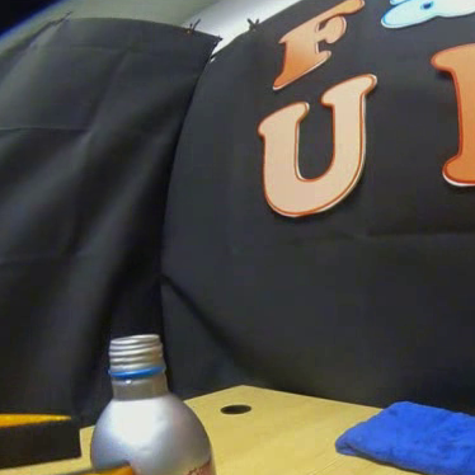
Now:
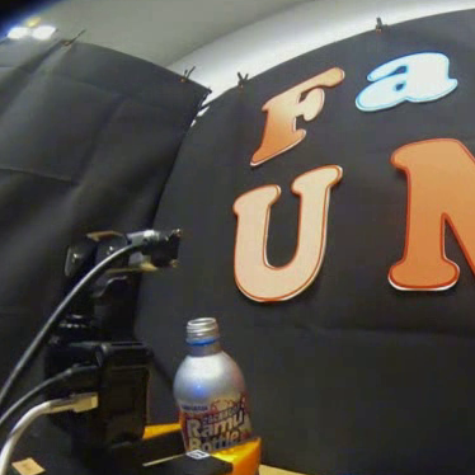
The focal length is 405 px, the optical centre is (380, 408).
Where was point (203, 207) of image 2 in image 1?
[226, 137]
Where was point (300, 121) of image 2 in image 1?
[322, 44]
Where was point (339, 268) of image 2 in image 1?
[384, 171]
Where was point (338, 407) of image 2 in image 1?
[392, 325]
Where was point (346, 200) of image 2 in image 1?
[384, 105]
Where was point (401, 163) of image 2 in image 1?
[444, 64]
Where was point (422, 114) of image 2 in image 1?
[457, 26]
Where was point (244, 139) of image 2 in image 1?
[263, 69]
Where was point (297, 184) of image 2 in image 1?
[327, 97]
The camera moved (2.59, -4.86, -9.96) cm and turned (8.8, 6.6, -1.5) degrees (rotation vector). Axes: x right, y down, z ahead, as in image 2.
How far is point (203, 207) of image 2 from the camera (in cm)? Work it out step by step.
Same point in image 1: (226, 137)
Lens distortion: too large to triangulate
Depth ≈ 88.7 cm
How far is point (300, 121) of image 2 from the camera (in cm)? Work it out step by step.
Same point in image 1: (322, 44)
Lens distortion: too large to triangulate
Depth ≈ 72.2 cm
